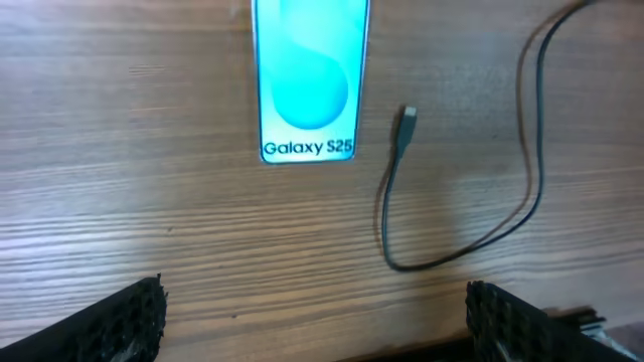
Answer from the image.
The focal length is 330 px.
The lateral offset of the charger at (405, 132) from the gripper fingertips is 6.4 centimeters right.
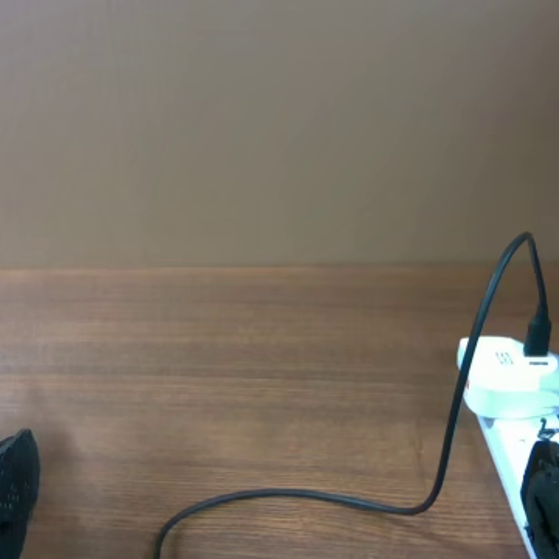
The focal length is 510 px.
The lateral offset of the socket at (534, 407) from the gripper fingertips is 16.3 centimeters right.
